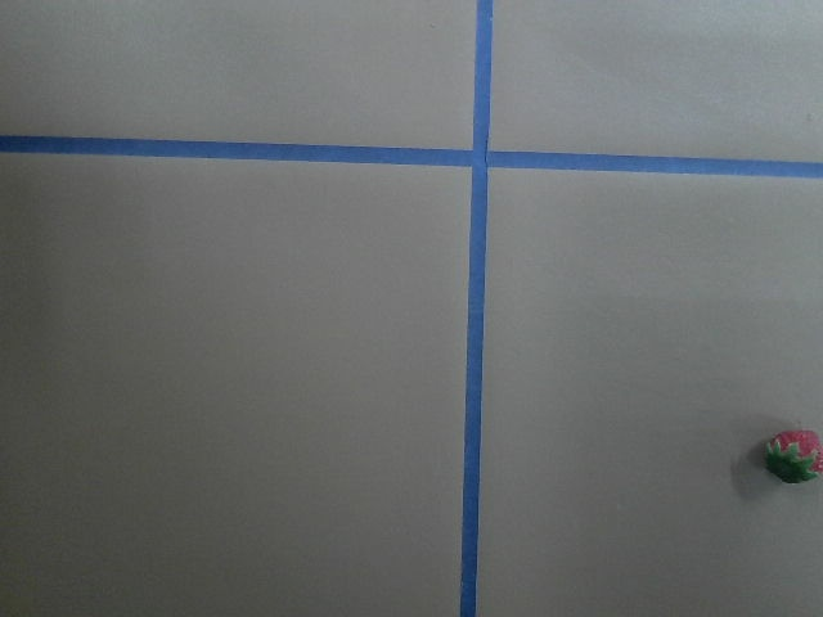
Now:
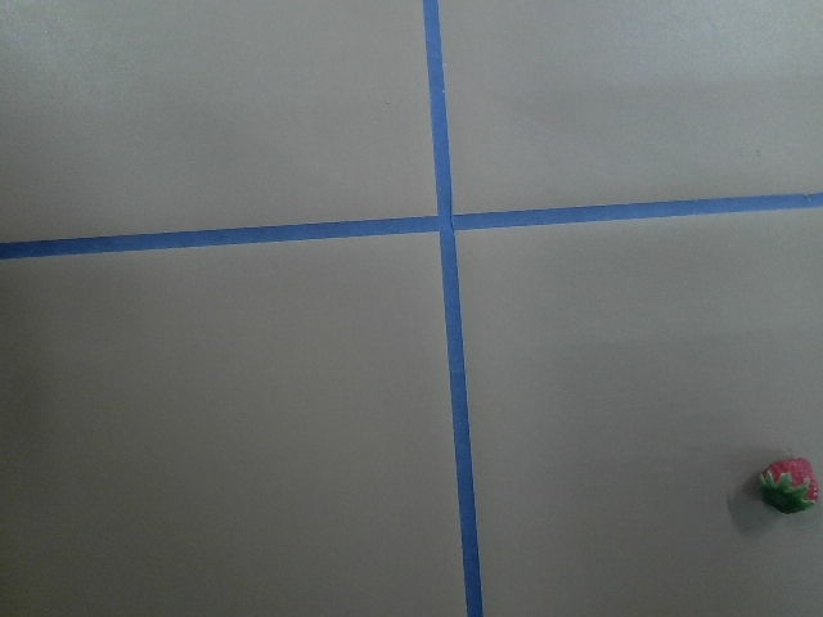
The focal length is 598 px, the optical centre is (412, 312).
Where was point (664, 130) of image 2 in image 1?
[715, 83]
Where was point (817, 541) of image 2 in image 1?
[814, 514]
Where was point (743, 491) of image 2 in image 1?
[748, 458]
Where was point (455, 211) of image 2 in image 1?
[491, 147]
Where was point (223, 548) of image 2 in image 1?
[226, 464]
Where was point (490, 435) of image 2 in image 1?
[503, 378]
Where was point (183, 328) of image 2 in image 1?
[201, 241]
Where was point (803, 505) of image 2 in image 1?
[806, 476]
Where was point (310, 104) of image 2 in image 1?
[350, 19]
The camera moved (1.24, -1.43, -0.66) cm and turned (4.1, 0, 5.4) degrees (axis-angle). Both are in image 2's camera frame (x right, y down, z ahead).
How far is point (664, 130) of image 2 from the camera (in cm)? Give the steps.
Same point in image 1: (715, 83)
Lens distortion: small
Without the rotation = (715, 83) rotated by (-4.1, 0, -5.4) degrees = (687, 104)
Disparity in y = 104 − 130 = -26 px
Pixels from centre = 104 − 312 = -208 px
Depth = (focal length × move down − pixels from centre × move ahead) / disparity = (598 × (-1.43) − (-208) × (-0.66)) / (-26) = (-855.14 − 137.28) / (-26) = -992.42 / (-26) = 38.2 cm
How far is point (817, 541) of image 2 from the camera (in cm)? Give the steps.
Same point in image 1: (814, 514)
Lens distortion: small
Without the rotation = (814, 514) rotated by (-4.1, 0, -5.4) degrees = (844, 523)
Disparity in x = 844 − 817 = 27 px
Pixels from centre = 844 − 412 = 432 px
Depth = (focal length × move right − pixels from centre × move ahead) / disparity = (598 × 1.24 − 432 × (-0.66)) / 27 = (741.52 − (-285.12)) / 27 = 1026.64 / 27 = 38.0 cm
